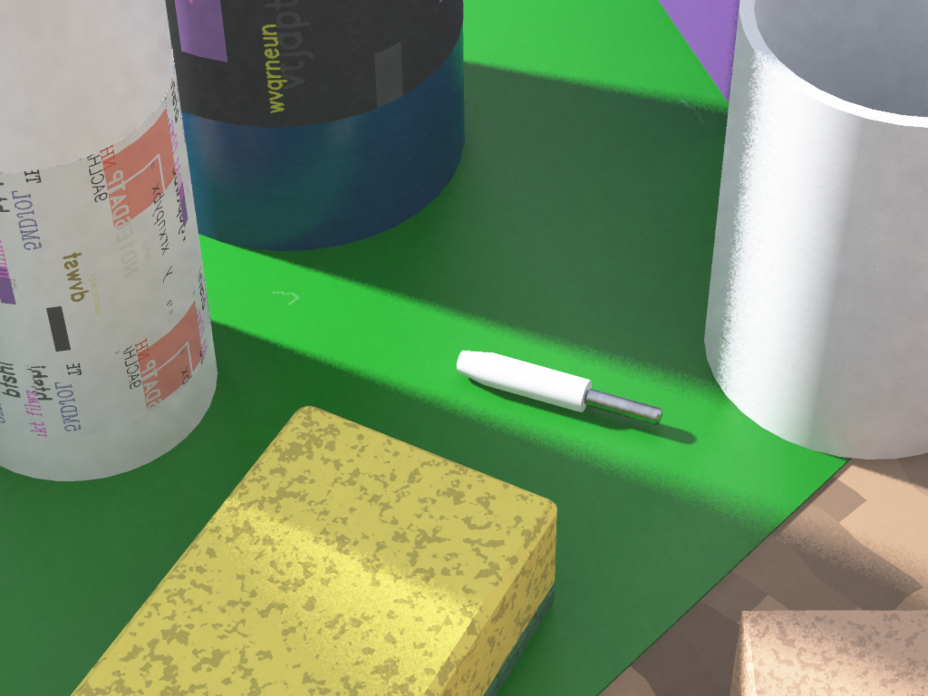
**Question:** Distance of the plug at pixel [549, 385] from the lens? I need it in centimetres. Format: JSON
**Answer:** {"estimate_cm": 46.6}

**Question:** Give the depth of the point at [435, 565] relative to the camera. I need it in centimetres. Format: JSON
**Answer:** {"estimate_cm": 39.8}

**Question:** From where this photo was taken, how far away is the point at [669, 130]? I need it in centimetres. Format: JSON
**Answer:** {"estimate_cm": 54.0}

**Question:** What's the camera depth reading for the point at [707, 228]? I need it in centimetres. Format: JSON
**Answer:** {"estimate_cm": 51.3}

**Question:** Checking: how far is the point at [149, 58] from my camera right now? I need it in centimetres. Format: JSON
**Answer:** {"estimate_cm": 39.6}

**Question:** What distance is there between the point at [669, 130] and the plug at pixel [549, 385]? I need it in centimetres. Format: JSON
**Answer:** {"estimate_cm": 10.5}

